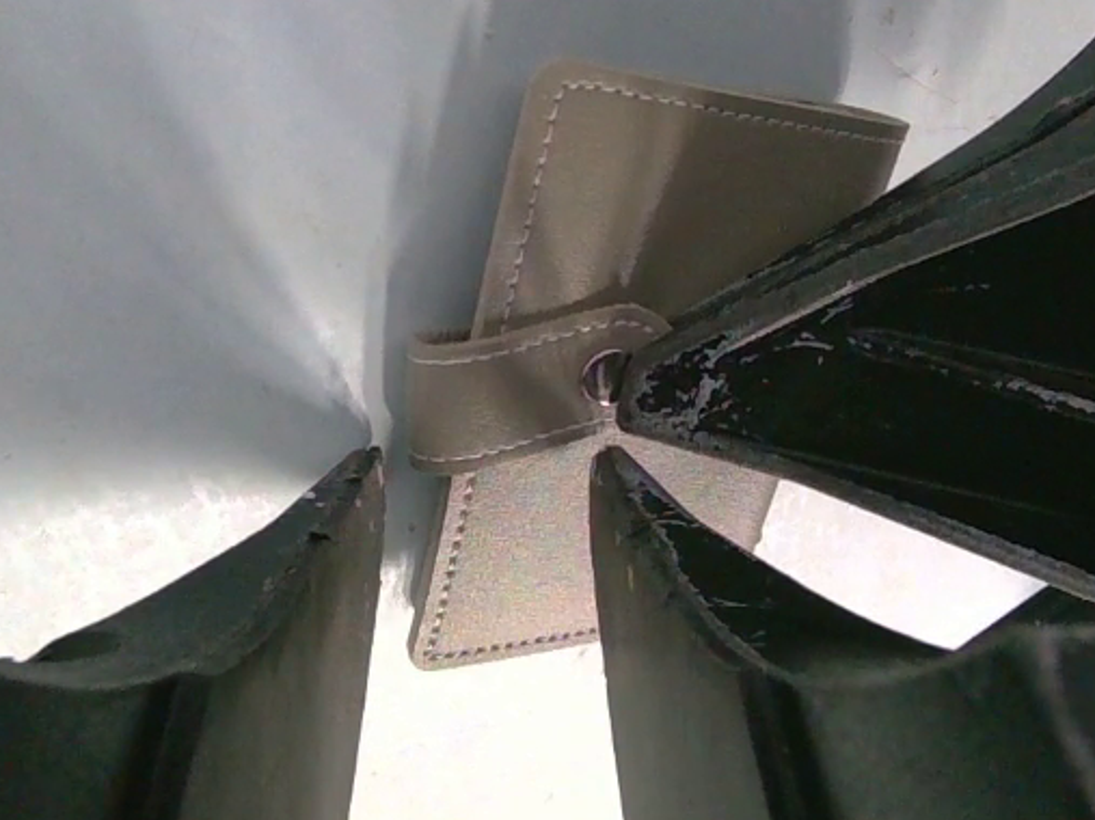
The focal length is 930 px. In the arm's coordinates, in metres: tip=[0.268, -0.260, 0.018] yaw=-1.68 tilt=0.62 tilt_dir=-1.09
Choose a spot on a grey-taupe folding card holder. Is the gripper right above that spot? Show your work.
Grey-taupe folding card holder: pixel (677, 180)
Where the gripper would land: (470, 456)
Offset right in the picture ≈ 0.038 m
Offset up in the picture ≈ 0.040 m
Picture right, in the arm's axes = (cos(yaw), sin(yaw)) = (cos(-1.68), sin(-1.68)) = (-0.109, -0.994)
Picture up, in the arm's axes = (-sin(yaw), cos(yaw)) = (0.994, -0.109)
Move = offset right · picture right + offset up · picture up = 0.038 · (-0.109, -0.994) + 0.040 · (0.994, -0.109) = (0.036, -0.042) m
Goal = tip + move = (0.268, -0.260) + (0.036, -0.042) = (0.304, -0.302) m
Distance to move = √(0.036² + (-0.042)²) = 0.055 m
Lined up (within 0.02 m)? 0.055 ≥ 0.02, so no
